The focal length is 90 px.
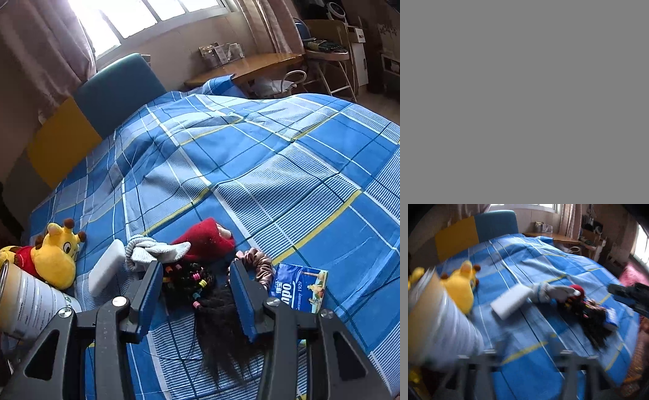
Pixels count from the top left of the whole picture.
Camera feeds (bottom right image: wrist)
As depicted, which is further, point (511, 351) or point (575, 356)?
point (511, 351)

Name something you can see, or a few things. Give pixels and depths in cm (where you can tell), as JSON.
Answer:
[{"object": "lidless tin can", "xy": [438, 324]}, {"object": "grey knit glove", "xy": [548, 292], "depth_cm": 20.6}, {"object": "white sponge", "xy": [511, 302], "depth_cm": 20.9}, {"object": "yellow giraffe plush", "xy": [460, 288], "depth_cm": 15.5}]

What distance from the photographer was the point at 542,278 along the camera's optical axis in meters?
0.295

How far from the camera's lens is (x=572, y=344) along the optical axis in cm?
17.0

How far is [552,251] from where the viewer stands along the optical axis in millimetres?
408

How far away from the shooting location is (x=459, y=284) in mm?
152

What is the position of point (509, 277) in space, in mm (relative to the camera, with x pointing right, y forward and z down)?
(-63, 298, -109)

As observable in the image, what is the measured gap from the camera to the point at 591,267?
15.33 inches

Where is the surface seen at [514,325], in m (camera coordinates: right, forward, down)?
(-0.028, 0.198, 0.035)

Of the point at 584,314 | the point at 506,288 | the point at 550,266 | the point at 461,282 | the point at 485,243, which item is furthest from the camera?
the point at 485,243

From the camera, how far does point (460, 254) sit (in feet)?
1.451

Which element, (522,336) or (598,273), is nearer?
(522,336)

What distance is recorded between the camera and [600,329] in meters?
0.180

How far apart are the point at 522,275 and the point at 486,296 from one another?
14.3 centimetres

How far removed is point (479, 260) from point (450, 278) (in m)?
0.331

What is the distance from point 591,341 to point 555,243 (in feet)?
2.727

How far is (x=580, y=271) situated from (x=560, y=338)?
1.083 feet

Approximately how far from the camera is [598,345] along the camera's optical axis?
0.527 feet
